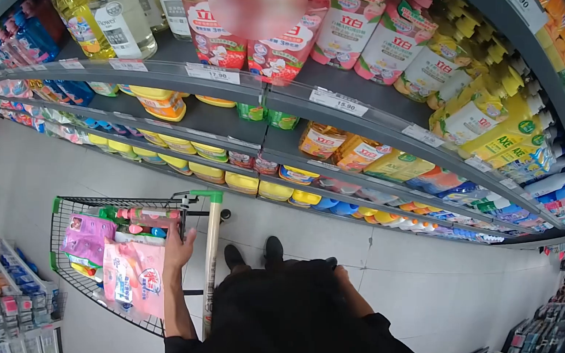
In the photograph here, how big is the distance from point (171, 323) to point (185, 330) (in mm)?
36

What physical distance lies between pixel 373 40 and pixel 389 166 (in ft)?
1.266

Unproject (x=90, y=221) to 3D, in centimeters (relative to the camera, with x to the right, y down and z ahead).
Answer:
(-78.0, 19.6, 65.8)

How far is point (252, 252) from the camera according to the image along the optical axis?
142.5cm

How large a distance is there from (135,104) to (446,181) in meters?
1.101

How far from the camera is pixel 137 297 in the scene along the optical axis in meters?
0.595

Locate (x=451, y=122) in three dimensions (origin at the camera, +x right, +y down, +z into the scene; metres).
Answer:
(0.335, -0.100, 0.341)

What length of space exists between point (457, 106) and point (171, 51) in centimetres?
58.6

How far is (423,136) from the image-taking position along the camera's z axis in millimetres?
374

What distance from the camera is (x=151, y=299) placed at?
0.620 meters

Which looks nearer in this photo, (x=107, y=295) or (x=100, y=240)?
(x=107, y=295)

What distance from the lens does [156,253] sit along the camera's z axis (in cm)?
66.9

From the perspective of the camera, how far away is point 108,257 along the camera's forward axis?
0.587 m

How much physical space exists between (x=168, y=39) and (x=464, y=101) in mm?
619

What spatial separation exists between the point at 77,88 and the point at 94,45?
494 millimetres

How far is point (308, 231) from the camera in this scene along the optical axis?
1470 millimetres

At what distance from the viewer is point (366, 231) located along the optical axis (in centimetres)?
153.8

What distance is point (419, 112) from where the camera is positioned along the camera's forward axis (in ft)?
1.430

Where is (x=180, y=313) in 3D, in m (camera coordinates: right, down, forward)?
(-0.223, 0.315, 0.402)
